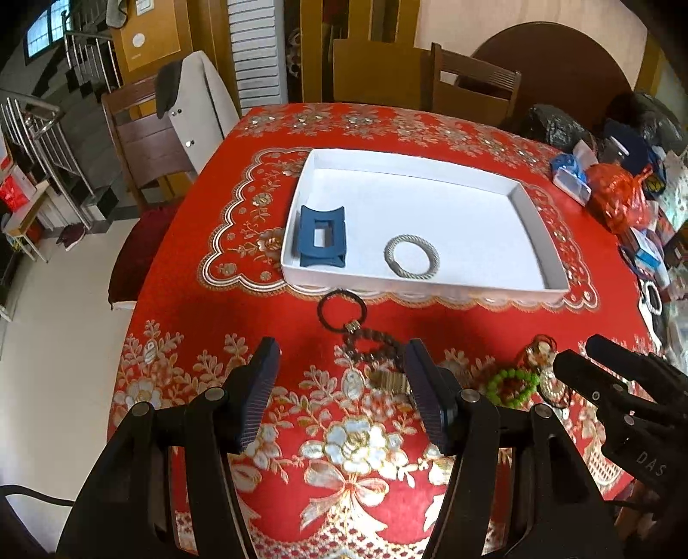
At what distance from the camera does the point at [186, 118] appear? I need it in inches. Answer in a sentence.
I'd say 24.2 inches.
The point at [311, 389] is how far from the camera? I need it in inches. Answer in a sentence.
It's roughly 8.3 inches from the lens.
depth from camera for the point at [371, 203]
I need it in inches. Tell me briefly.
Somewhere near 12.8 inches.
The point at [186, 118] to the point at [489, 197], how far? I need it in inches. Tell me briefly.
About 33.7 inches.
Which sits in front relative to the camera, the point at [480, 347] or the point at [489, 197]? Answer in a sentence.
The point at [480, 347] is nearer.
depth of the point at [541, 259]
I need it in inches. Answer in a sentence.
It's roughly 11.5 inches from the lens.
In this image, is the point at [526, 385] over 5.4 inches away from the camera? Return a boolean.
true
